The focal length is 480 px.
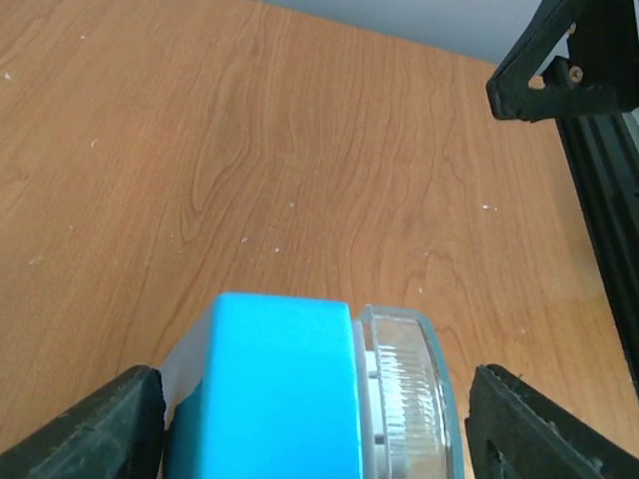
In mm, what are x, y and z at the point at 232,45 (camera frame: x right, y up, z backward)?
(-84, 186, -445)

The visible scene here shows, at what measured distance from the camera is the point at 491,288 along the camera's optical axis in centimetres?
34.9

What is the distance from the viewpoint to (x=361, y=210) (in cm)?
36.3

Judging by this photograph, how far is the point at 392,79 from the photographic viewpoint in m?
0.469

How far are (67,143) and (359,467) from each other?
34.3cm

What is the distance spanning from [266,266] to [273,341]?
0.791 feet

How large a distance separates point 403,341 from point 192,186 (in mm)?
282

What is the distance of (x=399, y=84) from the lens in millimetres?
468

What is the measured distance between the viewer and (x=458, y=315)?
328 millimetres

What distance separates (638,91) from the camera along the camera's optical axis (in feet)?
0.655

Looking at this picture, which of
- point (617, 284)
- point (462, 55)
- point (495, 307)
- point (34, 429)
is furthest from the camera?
point (462, 55)

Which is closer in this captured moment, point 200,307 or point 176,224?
point 200,307

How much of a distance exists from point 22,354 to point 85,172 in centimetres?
13.2

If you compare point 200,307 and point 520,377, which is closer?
point 200,307

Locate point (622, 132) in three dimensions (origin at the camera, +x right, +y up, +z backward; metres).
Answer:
(0.319, 0.112, -0.498)

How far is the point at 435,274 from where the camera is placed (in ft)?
1.128

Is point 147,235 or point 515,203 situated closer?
point 147,235

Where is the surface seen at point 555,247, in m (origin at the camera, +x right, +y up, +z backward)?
(0.191, -0.007, -0.386)

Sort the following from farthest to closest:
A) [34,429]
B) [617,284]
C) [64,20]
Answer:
[64,20], [617,284], [34,429]

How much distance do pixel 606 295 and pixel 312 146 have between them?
10.20 inches

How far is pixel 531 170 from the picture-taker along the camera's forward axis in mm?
436

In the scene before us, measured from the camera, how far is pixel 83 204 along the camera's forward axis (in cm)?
31.2

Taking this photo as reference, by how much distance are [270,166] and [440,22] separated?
12.42 inches
